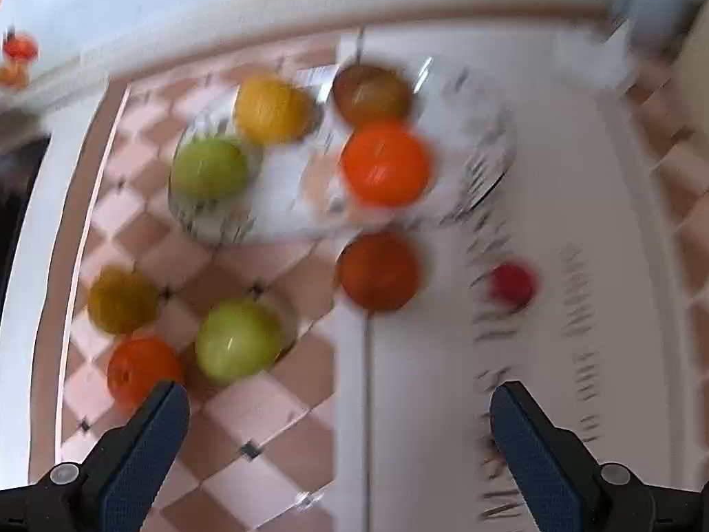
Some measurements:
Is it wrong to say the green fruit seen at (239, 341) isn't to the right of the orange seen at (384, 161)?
No.
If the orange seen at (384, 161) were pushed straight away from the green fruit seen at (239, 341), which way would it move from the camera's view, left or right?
Right.
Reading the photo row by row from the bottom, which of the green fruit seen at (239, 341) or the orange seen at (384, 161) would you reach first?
The green fruit.
